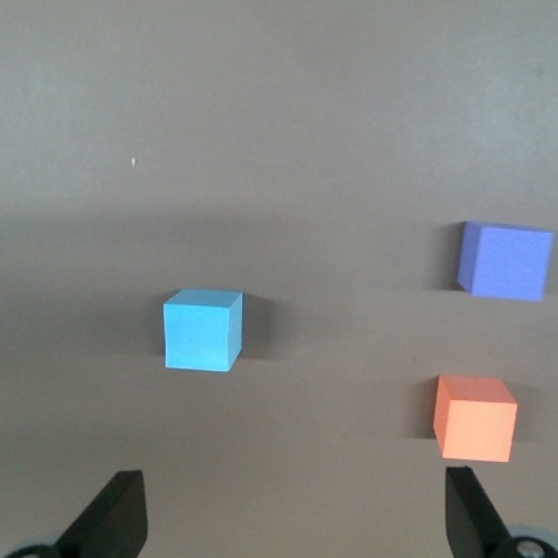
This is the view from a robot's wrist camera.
1. From the camera's view, does putting your hand on the right side of the orange block at (474,408) and pushing move the orange block at (474,408) toward the blue block at (202,319)?
yes
2. A person facing toward the camera: which side of the orange block at (474,408) is the blue block at (202,319) on for them, right or left?
right
3. Suppose you tipped the photo onto its side so its top edge faced right. Which of the blue block at (202,319) or the orange block at (474,408) would sit nearer the left edge?
the orange block
